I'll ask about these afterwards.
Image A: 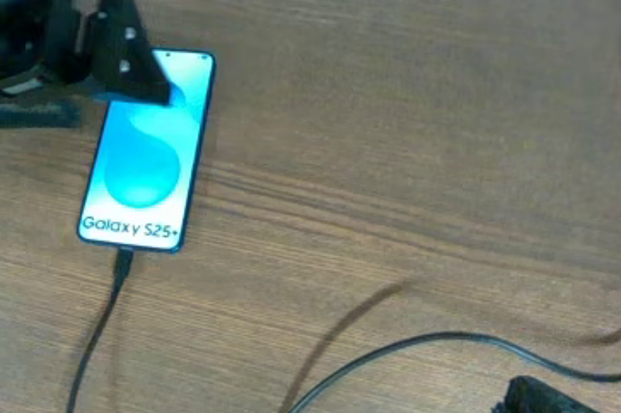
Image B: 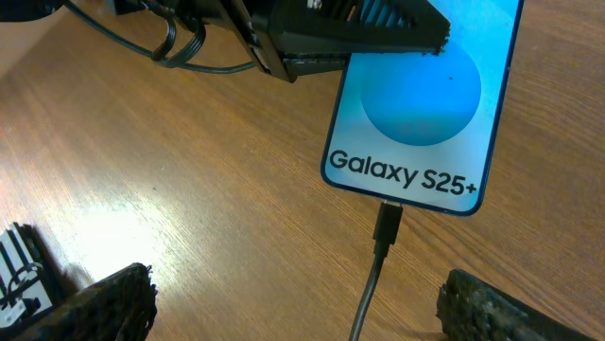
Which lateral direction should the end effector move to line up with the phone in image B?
right
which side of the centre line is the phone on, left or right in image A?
left
